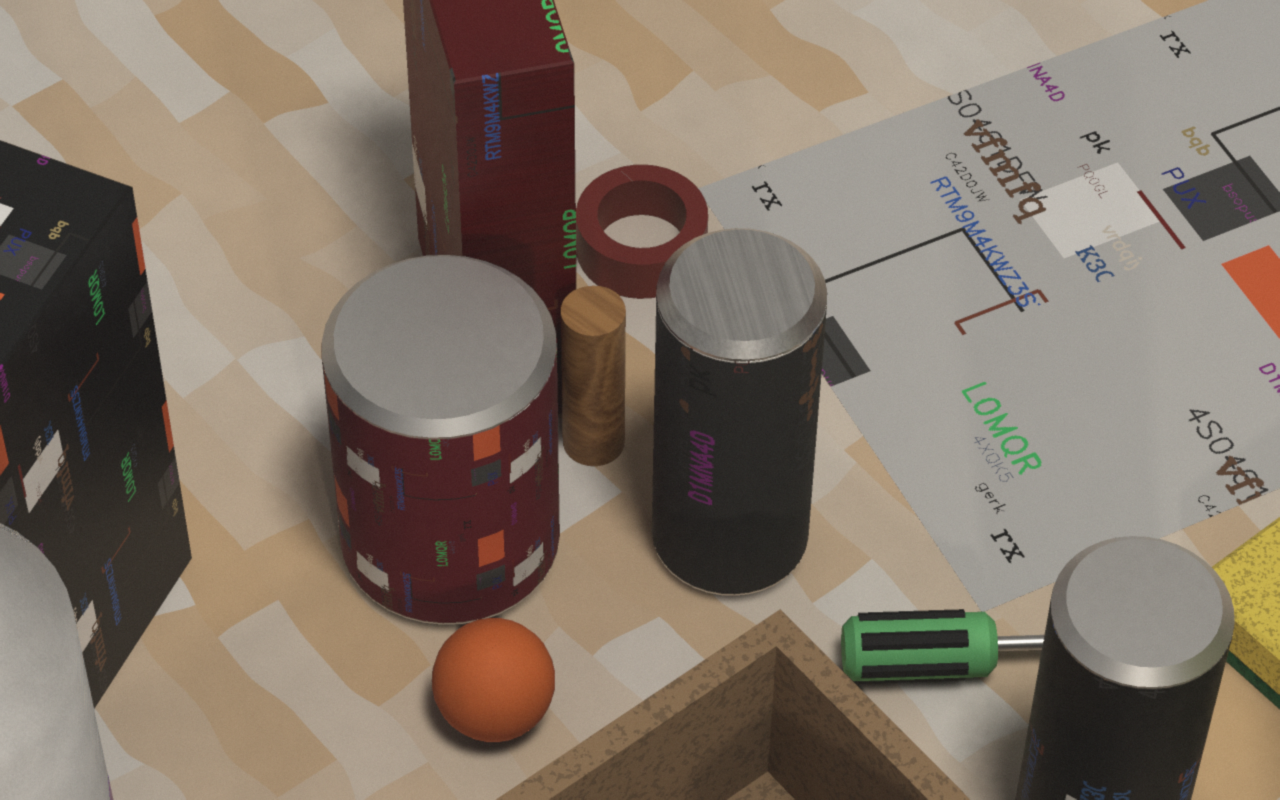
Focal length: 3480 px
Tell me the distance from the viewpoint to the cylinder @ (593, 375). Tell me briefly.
Depth: 116.0 centimetres.
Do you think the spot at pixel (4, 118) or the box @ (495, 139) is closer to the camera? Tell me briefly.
The box @ (495, 139), I think.
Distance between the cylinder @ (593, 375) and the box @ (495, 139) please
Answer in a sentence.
They're about 10.3 centimetres apart.
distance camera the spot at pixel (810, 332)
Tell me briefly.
Depth: 106.9 centimetres.
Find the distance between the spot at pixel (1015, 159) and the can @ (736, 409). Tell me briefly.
25.1 centimetres
